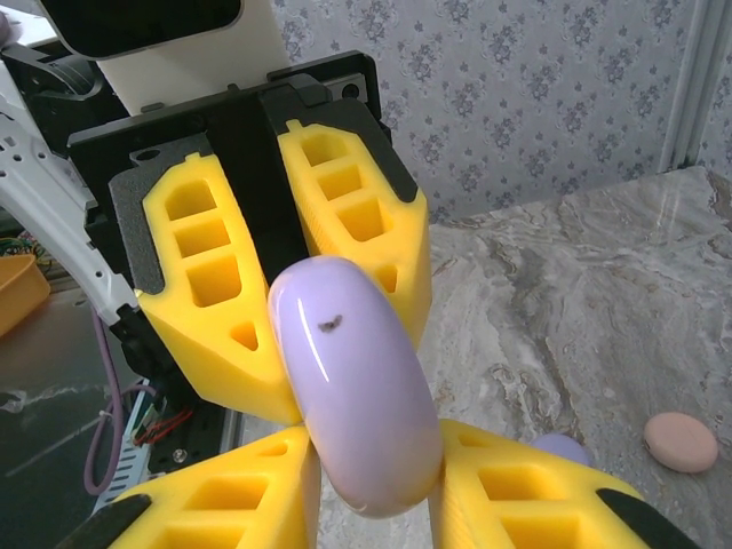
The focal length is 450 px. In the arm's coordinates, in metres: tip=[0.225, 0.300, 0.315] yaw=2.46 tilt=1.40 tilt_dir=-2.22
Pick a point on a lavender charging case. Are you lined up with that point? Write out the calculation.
Lavender charging case: at (360, 390)
Going straight down, the gripper lands at: (372, 443)
Offset right in the image ≈ 0.003 m
Offset up in the image ≈ -0.013 m (measured parallel to the ground, though from here the point appears above the landing spot)
Image right, in the arm's axes = (cos(yaw), sin(yaw)) = (cos(2.46), sin(2.46)) = (-0.777, 0.630)
Image up, in the arm's axes = (-sin(yaw), cos(yaw)) = (-0.630, -0.777)
Move = offset right × image right + offset up × image up = 0.003 × (-0.777, 0.630) + (-0.013) × (-0.630, -0.777) = (0.006, 0.012) m
Target = tip + move = (0.225, 0.300) + (0.006, 0.012) = (0.231, 0.312) m
Distance to move = √(0.006² + 0.012²) = 0.013 m
Lined up (within 0.02 m)? 0.013 < 0.02, so yes
